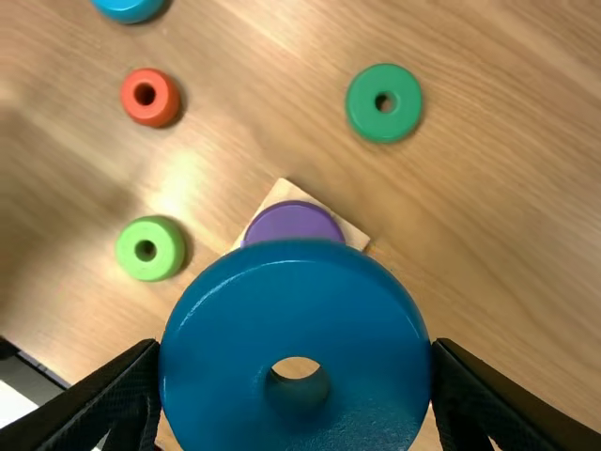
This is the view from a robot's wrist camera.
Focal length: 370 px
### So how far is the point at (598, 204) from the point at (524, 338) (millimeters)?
124 millimeters or so.

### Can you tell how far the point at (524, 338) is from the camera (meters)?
0.303 meters or so.

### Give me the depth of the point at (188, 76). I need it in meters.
About 0.293 meters.

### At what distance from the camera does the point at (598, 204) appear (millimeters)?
291 millimeters from the camera.

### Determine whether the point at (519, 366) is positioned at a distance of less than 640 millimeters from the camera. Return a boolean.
true

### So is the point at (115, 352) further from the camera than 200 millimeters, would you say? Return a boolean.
true

